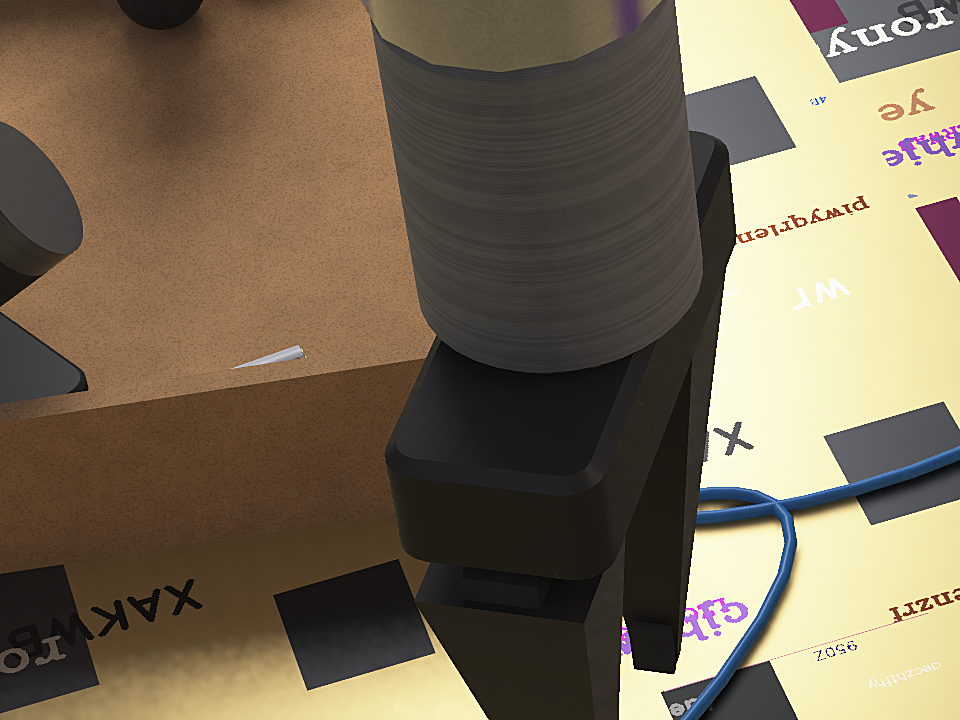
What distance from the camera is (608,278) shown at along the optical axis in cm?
73.5

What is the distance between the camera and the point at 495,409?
0.746 m

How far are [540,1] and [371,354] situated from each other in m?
0.712

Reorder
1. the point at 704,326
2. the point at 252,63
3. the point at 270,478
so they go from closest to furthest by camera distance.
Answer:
the point at 704,326, the point at 270,478, the point at 252,63

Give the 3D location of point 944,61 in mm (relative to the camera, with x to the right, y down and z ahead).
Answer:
(193, -124, 1602)

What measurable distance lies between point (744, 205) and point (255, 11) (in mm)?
256

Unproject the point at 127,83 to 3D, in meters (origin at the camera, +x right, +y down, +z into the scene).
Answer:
(-0.150, -0.118, 1.649)

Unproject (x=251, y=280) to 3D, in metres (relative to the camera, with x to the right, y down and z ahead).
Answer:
(-0.091, -0.032, 1.545)

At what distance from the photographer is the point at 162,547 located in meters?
1.442

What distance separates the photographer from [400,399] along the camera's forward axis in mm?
1404

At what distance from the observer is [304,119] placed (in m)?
1.617

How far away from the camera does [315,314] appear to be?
152.5cm

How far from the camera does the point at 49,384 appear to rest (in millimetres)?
1500

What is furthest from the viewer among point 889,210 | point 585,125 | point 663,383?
point 889,210

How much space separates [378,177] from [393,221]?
0.029 metres

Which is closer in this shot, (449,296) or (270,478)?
(449,296)

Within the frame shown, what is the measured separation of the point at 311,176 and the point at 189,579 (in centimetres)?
22.7

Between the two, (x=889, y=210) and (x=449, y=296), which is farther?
(x=889, y=210)

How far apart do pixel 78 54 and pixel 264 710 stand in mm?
401

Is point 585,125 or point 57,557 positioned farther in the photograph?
point 57,557

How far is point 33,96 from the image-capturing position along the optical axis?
64.95 inches

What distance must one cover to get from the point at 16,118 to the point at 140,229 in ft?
0.326

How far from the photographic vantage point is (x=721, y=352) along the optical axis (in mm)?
1487
